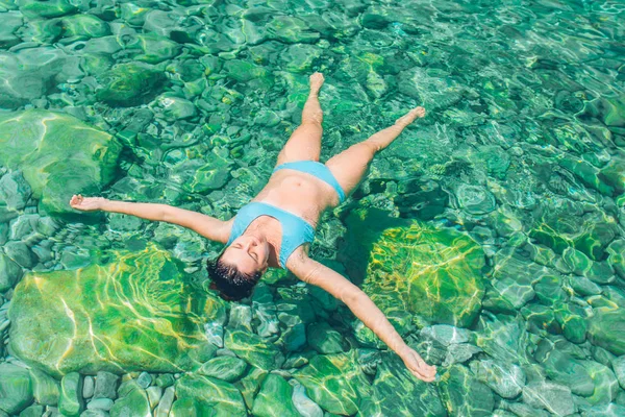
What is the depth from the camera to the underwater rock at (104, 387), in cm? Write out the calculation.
Edge pixels: (107, 371), (105, 398)
Actual span parallel to the image plane: about 22.9 cm
Span in the image = sqrt((107 - 105)^2 + (398 - 371)^2) = 27 px
Focal length: about 510 px
Depth = focal length * actual span / span in the image = 510 * 22.9 / 27 = 432.6 cm
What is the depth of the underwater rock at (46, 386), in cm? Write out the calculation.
Edge pixels: (41, 370), (41, 404)
Actual span parallel to the image plane: about 28.8 cm
Span in the image = 404 - 370 = 34 px
Depth = focal length * actual span / span in the image = 510 * 28.8 / 34 = 432.0 cm
